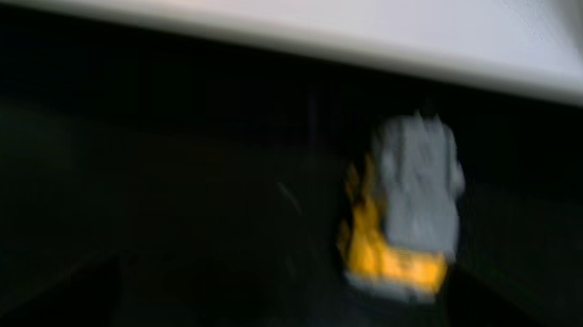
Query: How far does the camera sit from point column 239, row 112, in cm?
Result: 28.8 centimetres
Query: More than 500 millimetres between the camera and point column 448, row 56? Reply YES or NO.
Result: NO
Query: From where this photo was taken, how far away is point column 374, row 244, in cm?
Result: 20.6 centimetres
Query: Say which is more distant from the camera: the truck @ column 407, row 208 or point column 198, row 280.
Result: point column 198, row 280
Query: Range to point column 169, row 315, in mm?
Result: 218 millimetres
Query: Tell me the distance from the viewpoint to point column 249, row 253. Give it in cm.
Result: 24.1 centimetres
